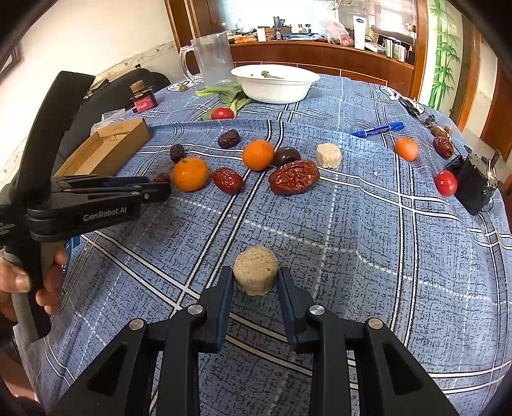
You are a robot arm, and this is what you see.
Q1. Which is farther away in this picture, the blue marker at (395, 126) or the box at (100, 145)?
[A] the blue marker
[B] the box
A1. [B] the box

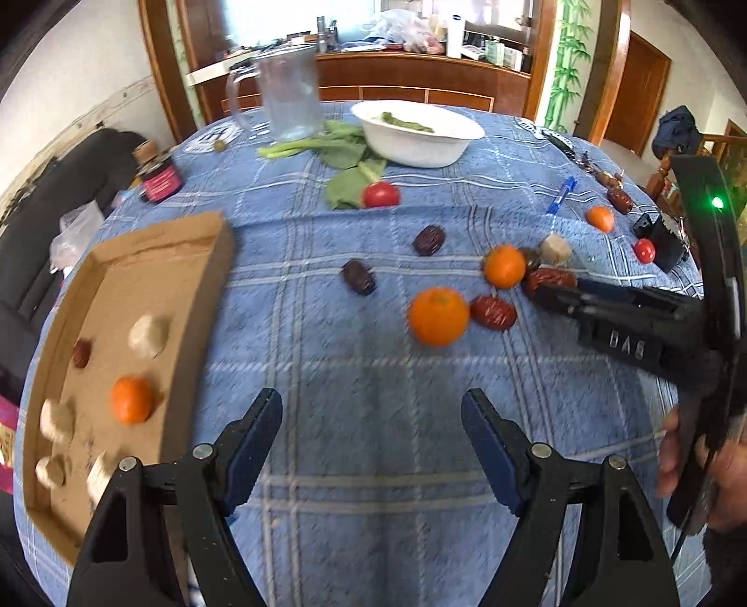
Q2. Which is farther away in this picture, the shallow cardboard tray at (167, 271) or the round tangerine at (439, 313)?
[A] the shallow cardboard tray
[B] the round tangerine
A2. [A] the shallow cardboard tray

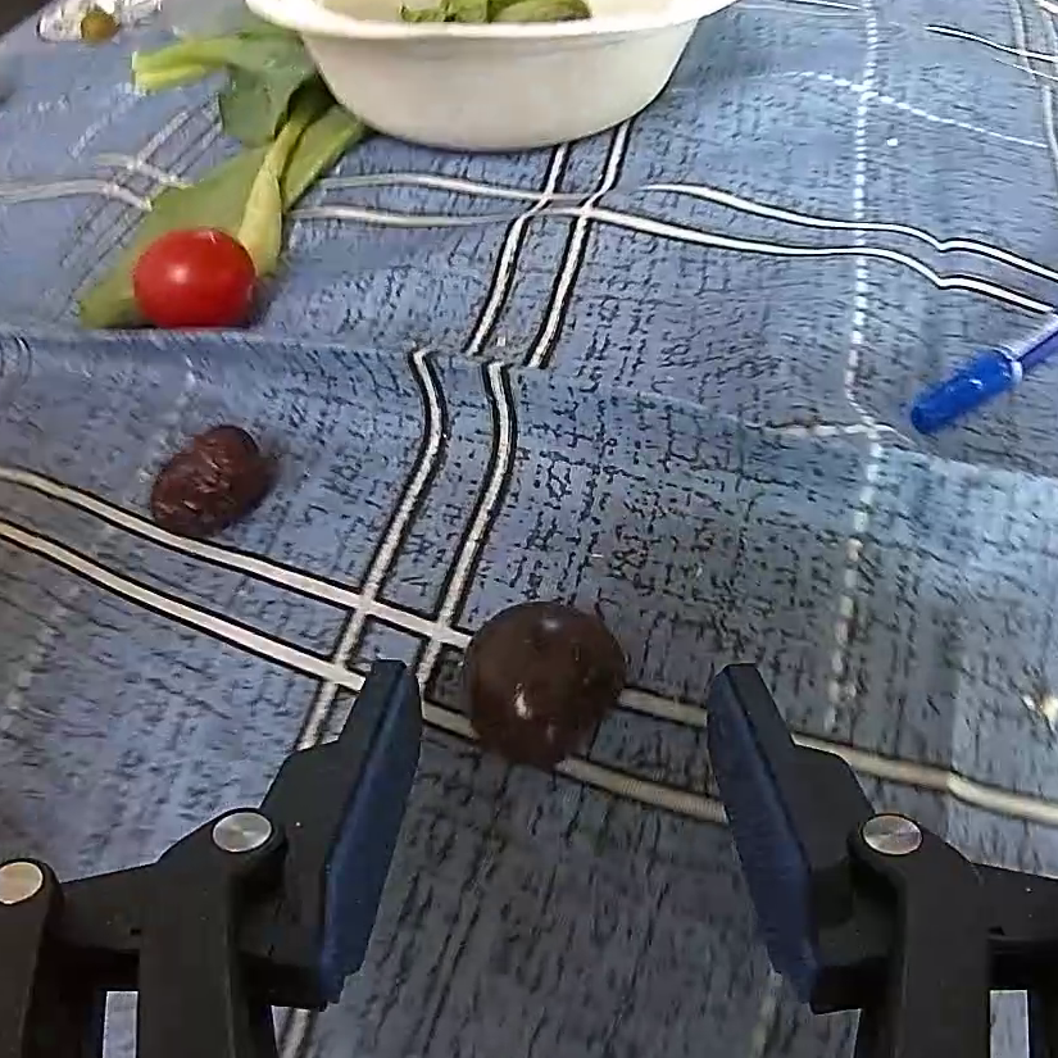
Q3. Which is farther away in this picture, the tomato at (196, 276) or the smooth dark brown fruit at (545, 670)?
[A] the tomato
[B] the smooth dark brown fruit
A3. [A] the tomato

